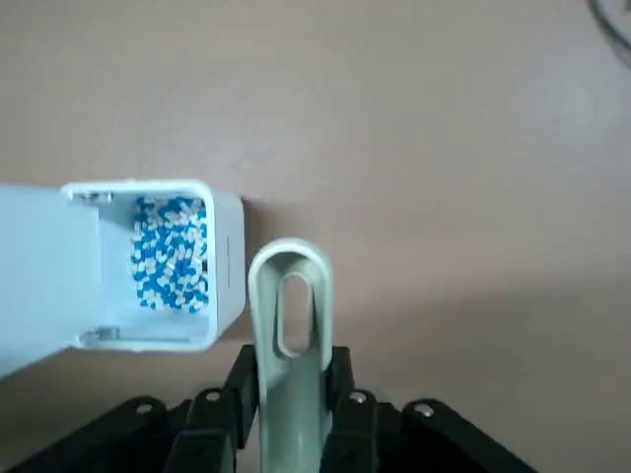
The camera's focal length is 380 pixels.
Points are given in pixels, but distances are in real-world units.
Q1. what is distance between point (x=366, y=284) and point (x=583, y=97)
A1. Roughly 31.3 centimeters.

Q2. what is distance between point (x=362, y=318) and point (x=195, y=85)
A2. Roughly 33.4 centimeters.

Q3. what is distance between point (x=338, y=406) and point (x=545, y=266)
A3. Roughly 40.8 centimeters.

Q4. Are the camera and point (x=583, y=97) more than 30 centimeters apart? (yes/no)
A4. Yes

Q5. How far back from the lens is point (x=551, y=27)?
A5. The depth is 41.0 centimeters.

